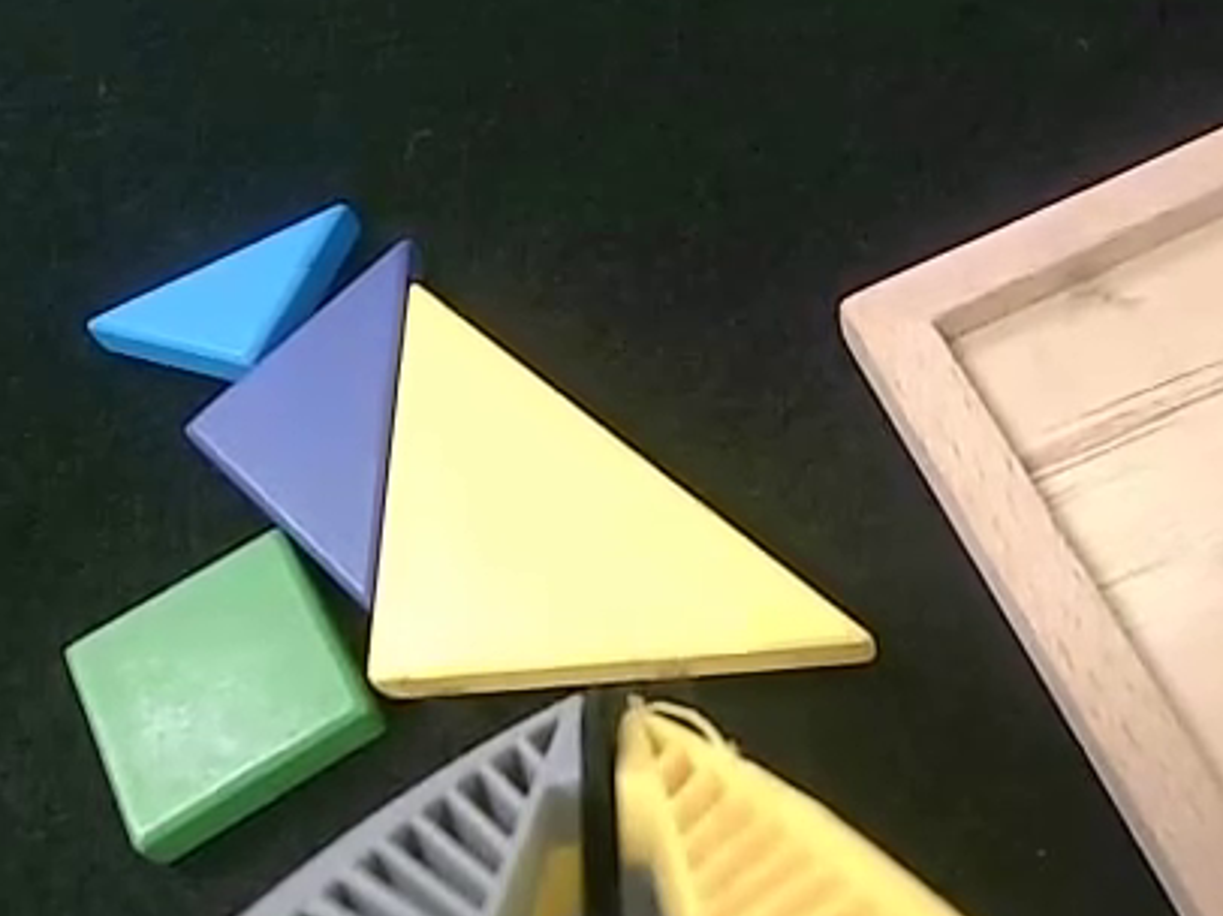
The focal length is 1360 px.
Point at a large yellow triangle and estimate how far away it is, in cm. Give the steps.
Location: (552, 555)
Edge pixels: (472, 692), (646, 465)
Size in pixels = √((646 − 472)² + (692 − 465)²) = 286 px
Physical size ≈ 3.8 cm
Distance = focal length × physical size ÷ size in pixels = 1360 × 3.8 ÷ 286 = 18.1 cm
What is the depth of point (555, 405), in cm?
19.1
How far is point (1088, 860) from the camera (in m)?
0.157
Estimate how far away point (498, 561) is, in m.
0.182
